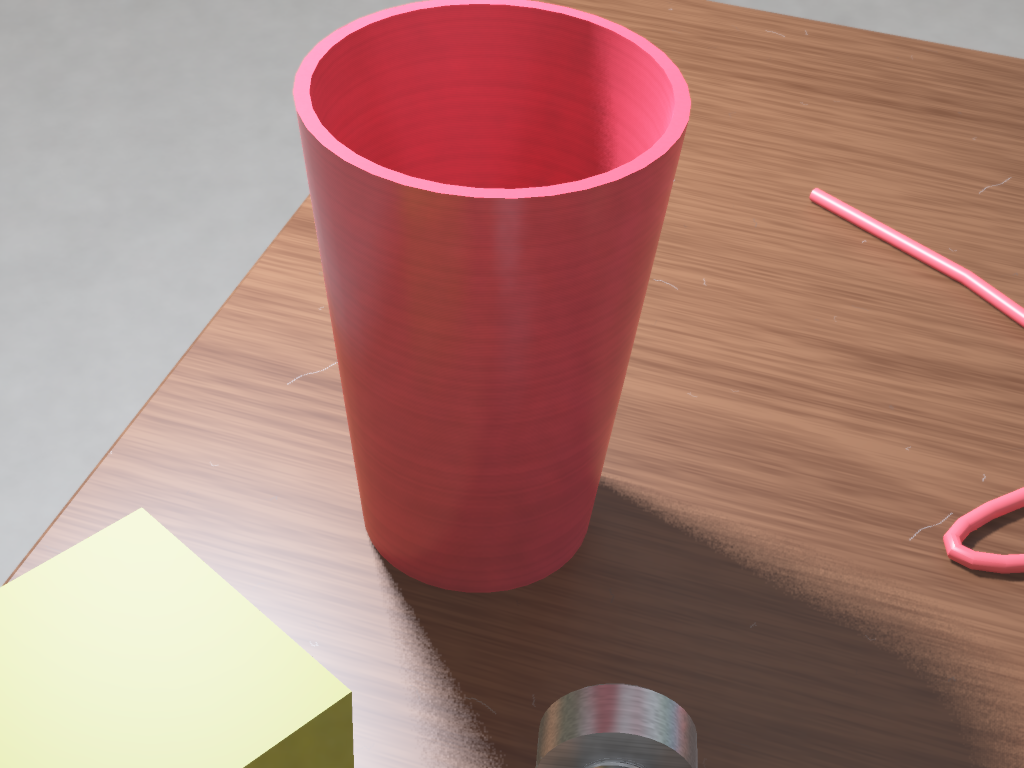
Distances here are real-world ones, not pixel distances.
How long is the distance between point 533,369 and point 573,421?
22mm

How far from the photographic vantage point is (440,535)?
352mm

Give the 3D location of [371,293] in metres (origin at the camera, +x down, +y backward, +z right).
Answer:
(-0.017, -0.311, -0.027)

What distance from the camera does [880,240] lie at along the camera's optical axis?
0.478 m

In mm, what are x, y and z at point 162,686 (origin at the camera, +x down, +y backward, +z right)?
(49, -267, -57)

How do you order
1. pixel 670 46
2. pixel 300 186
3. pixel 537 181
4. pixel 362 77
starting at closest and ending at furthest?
pixel 362 77 < pixel 537 181 < pixel 670 46 < pixel 300 186

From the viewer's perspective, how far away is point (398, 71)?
342mm

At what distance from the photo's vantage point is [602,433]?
34.9 cm

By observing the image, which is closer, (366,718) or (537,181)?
(366,718)

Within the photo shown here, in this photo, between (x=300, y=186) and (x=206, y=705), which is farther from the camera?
(x=300, y=186)

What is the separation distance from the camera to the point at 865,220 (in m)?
0.479

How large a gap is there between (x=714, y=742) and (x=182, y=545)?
11.8 centimetres

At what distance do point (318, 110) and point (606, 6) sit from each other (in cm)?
28.4

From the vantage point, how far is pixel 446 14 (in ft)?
1.116

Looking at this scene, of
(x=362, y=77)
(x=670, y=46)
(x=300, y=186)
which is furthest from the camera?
(x=300, y=186)

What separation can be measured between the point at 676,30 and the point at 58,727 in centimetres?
38.1

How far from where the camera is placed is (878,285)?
0.460m

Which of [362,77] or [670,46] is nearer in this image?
[362,77]

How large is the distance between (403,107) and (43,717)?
0.490ft

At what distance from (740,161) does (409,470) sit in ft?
0.684

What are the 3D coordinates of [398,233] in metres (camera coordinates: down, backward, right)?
(-0.027, -0.296, -0.020)

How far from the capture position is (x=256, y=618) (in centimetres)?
27.9

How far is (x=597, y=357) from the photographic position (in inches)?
12.78
